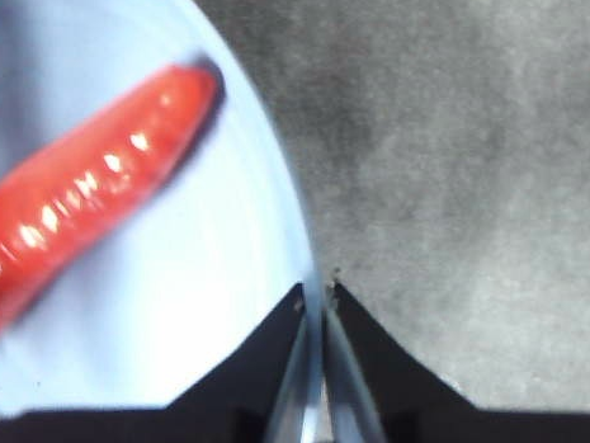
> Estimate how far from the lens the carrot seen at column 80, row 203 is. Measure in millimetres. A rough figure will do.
163
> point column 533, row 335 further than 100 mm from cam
yep
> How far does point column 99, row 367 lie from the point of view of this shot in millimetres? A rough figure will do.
182
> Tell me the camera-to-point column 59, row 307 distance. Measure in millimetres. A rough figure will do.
186
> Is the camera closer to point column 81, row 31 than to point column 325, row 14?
yep
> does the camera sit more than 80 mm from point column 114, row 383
yep
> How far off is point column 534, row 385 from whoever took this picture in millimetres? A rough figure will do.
183
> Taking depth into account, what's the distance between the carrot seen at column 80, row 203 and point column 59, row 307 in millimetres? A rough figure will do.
42
